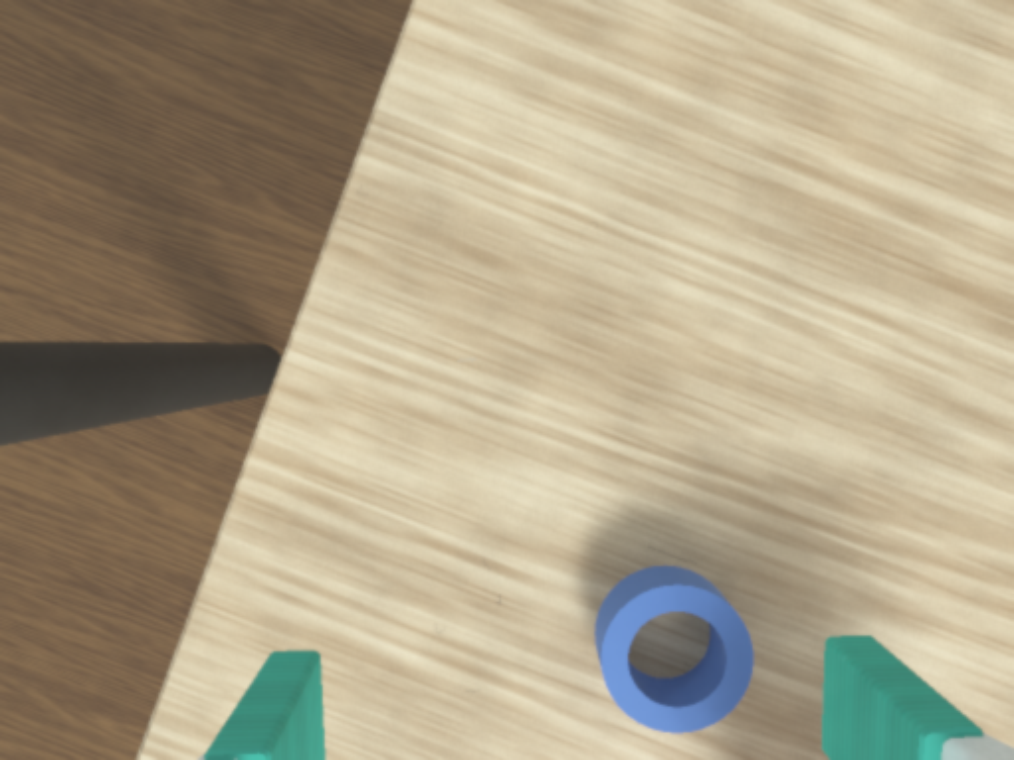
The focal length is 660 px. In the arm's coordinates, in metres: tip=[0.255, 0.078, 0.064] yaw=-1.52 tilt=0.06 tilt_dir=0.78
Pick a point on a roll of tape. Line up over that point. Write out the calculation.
Roll of tape: pixel (684, 691)
Where the gripper would land: (547, 517)
Gap right in the image ≈ 0.045 m
Gap up in the image ≈ -0.058 m
Image right, in the arm's axes = (cos(yaw), sin(yaw)) = (cos(-1.52), sin(-1.52)) = (0.051, -0.999)
Image up, in the arm's axes = (-sin(yaw), cos(yaw)) = (0.999, 0.051)
Move = gap right × image right + gap up × image up = 0.045 × (0.051, -0.999) + (-0.058) × (0.999, 0.051) = (-0.056, -0.048) m
Target = tip + move = (0.255, 0.078) + (-0.056, -0.048) = (0.199, 0.030) m
Distance to move = √((-0.056)² + (-0.048)²) = 0.074 m
Lined up to begin with (within 0.02 m)? 0.074 ≥ 0.02, so no
